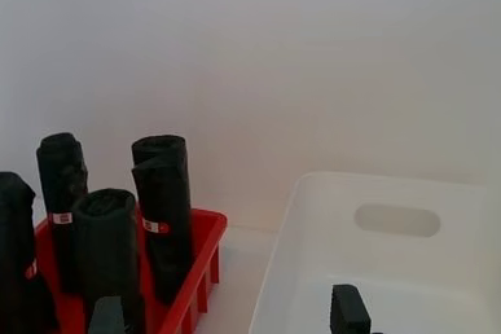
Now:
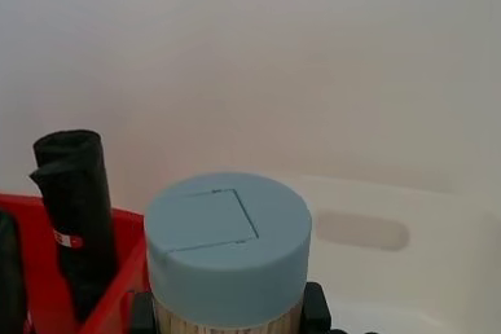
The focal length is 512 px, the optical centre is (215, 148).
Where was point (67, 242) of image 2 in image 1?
[156, 229]
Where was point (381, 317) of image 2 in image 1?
[417, 296]
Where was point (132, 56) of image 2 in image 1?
[195, 78]
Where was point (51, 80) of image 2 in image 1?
[122, 100]
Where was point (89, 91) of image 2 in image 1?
[156, 109]
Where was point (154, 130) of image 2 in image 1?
[212, 141]
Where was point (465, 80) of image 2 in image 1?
[481, 93]
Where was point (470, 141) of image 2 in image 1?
[487, 145]
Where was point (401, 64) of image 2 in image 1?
[427, 80]
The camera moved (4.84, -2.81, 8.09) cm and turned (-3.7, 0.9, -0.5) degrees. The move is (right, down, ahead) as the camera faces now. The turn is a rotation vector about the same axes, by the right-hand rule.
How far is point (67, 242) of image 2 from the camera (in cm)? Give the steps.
Same point in image 1: (156, 229)
Lens distortion: small
With the camera's turn undone = (156, 229) rotated by (3.7, -0.9, 0.5) degrees = (148, 195)
Parallax in x = 148 − 67 = 81 px
Pixels from centre = 148 − 215 = -67 px
Depth = (focal length × move right − pixels from centre × move ahead) ÷ parallax = (512 × 4.84 − (-67) × 8.09) ÷ 81 = (2478.08 − (-542.03)) ÷ 81 = 3020.11 ÷ 81 = 37.3 cm
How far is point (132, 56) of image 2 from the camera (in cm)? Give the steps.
Same point in image 1: (195, 78)
Lens distortion: small
With the camera's turn undone = (195, 78) rotated by (3.7, -0.9, 0.5) degrees = (187, 44)
Parallax in x = 187 − 132 = 55 px
Pixels from centre = 187 − 215 = -28 px
Depth = (focal length × move right − pixels from centre × move ahead) ÷ parallax = (512 × 4.84 − (-28) × 8.09) ÷ 55 = (2478.08 − (-226.52)) ÷ 55 = 2704.6 ÷ 55 = 49.2 cm
